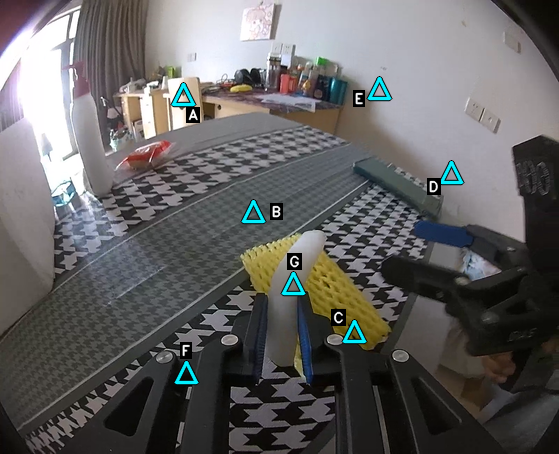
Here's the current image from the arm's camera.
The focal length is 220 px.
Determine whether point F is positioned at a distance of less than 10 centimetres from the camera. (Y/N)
Y
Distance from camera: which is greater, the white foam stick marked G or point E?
point E
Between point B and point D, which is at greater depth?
point D
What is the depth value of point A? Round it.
81 centimetres
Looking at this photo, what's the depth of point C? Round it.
12 centimetres
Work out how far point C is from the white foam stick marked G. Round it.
5 centimetres
